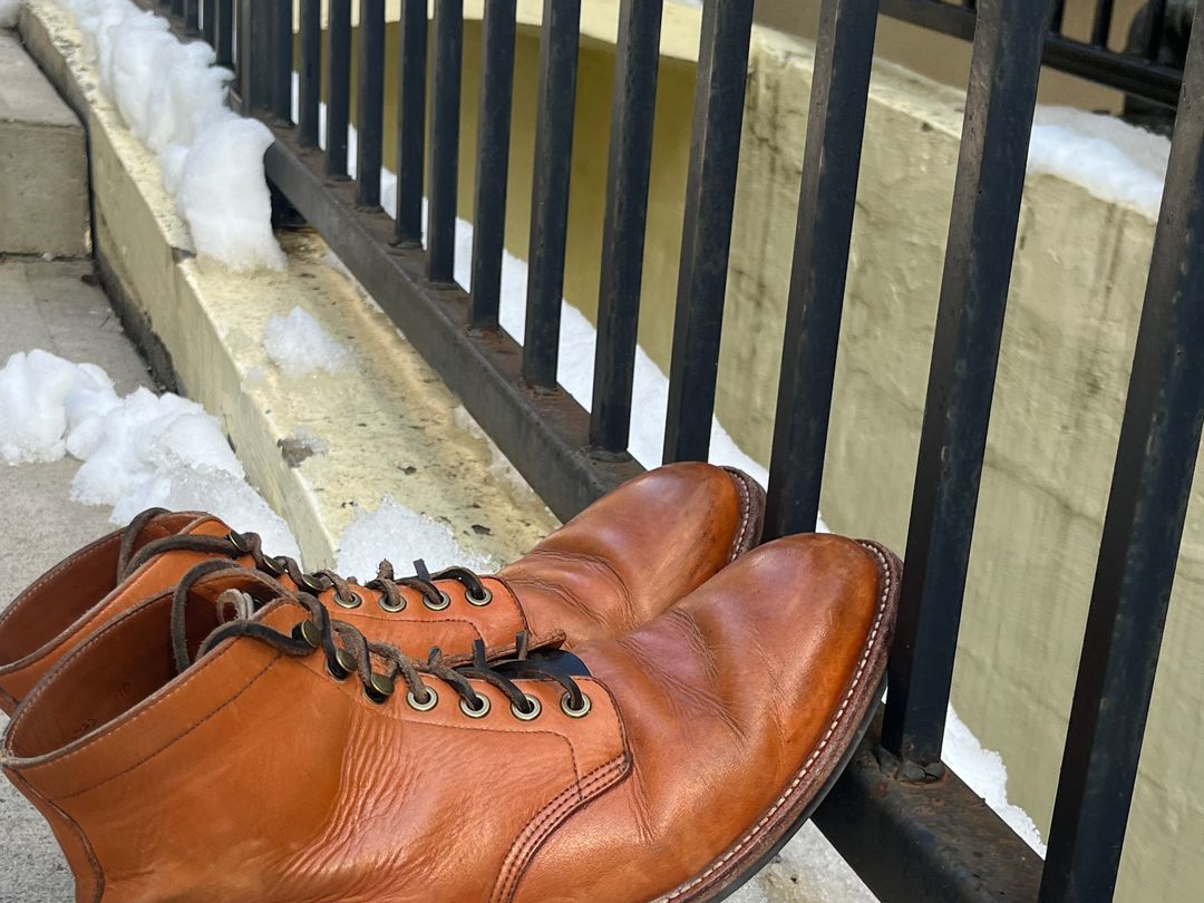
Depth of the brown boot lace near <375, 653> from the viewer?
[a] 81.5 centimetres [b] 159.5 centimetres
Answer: [a] 81.5 centimetres
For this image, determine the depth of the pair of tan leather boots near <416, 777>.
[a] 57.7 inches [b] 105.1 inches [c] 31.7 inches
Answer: [c] 31.7 inches
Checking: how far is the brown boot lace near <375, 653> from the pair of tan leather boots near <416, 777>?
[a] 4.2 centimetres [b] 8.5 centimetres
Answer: [a] 4.2 centimetres
